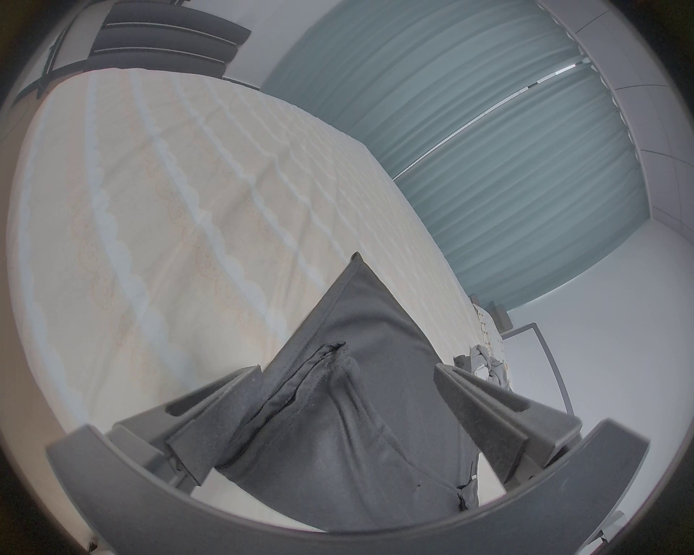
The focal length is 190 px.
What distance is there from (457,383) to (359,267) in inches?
8.65

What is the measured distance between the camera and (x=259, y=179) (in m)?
0.210

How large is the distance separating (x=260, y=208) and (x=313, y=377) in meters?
0.182

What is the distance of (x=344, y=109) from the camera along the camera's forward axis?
1233 millimetres

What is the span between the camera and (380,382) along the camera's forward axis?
200 millimetres

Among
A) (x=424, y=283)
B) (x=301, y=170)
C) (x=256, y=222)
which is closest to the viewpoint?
(x=256, y=222)

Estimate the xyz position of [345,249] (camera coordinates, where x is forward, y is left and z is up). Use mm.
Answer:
(286, 0, 42)

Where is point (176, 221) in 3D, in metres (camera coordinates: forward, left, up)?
(0.115, 0.136, 0.045)

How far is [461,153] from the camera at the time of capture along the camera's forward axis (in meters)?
1.105

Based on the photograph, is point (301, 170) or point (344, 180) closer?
point (301, 170)

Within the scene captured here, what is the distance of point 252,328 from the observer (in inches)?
5.24

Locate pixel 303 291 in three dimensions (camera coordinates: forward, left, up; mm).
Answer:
(188, 43, -14)

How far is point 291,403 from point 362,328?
12.0 centimetres

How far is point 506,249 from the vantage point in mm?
1297

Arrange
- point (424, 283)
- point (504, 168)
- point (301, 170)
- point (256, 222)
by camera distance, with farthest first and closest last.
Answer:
point (504, 168)
point (424, 283)
point (301, 170)
point (256, 222)

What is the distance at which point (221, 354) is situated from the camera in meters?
0.108

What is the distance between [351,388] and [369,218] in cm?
37.1

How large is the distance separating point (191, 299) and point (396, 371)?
0.794 ft

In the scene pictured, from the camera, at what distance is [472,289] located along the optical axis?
160.6 centimetres

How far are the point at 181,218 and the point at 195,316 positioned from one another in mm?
83

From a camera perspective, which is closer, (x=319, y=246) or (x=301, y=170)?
(x=319, y=246)

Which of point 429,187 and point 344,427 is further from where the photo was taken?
point 429,187

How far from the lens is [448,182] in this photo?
1250 millimetres
